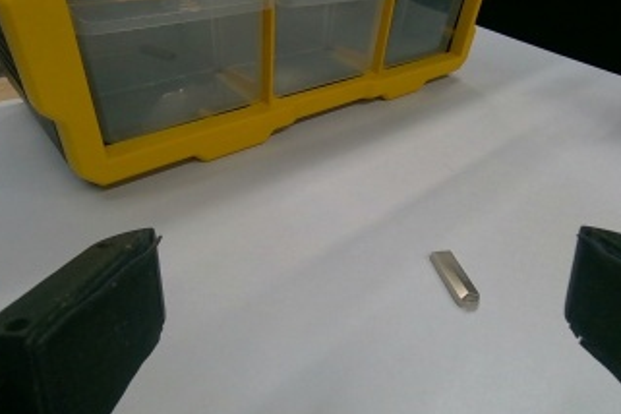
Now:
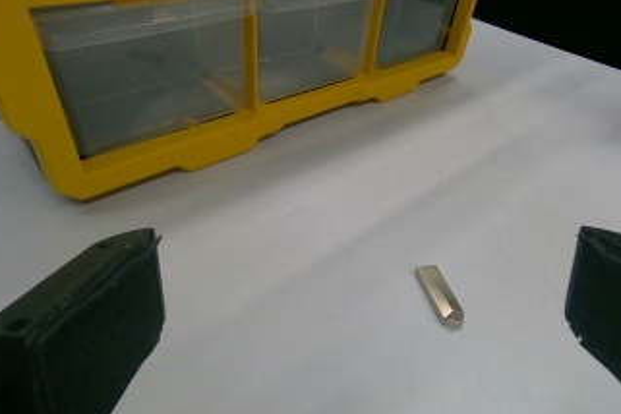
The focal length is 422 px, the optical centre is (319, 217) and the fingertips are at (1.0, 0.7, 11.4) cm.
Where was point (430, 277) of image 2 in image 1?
[445, 261]
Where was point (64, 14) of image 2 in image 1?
[96, 0]
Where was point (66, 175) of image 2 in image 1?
[90, 159]
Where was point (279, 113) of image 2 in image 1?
[292, 107]
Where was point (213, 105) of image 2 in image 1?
[228, 98]
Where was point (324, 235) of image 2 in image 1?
[338, 223]
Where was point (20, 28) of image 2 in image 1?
[56, 11]
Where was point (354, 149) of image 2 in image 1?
[365, 144]
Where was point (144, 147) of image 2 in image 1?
[162, 136]
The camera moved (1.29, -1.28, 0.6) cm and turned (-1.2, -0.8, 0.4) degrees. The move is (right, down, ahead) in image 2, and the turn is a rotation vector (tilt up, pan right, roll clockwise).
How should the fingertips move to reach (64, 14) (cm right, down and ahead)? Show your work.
In image 1: (96, 0)
Lens distortion: small
With the camera's turn undone = (96, 0) rotated by (1.2, 0.8, -0.4) degrees = (100, -8)
Disparity in x = 100 - 64 = 36 px
Pixels from centre = 100 - 319 = -219 px
Depth = (focal length × move right - pixels from centre × move ahead) / disparity = (422 × 1.29 - (-219) × 0.6) / 36 = (544.38 - (-131.4)) / 36 = 675.78 / 36 = 18.8 cm
Right of the camera ≈ -11.5 cm
Down from the camera ≈ -9.1 cm
From the fingertips = (right, down, depth) - fingertips = (-11.5, -9.1, 18.8) - (1.0, 0.7, 11.4) = (-12.5, -9.8, 7.4) cm
Between the fingers? no
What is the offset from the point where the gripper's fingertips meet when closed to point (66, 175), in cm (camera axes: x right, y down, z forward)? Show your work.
In image 1: (90, 159)
Lens distortion: small
With the camera's turn undone = (90, 159) rotated by (1.2, 0.8, -0.4) degrees = (96, 152)
Disparity in x = 96 - 66 = 30 px
Pixels from centre = 96 - 319 = -223 px
Depth = (focal length × move right - pixels from centre × move ahead) / disparity = (422 × 1.29 - (-223) × 0.6) / 30 = (544.38 - (-133.8)) / 30 = 678.18 / 30 = 22.6 cm
Right of the camera ≈ -13.7 cm
Down from the camera ≈ -2.3 cm
From the fingertips = (right, down, depth) - fingertips = (-13.7, -2.3, 22.6) - (1.0, 0.7, 11.4) = (-14.7, -3.0, 11.2) cm
Between the fingers? no
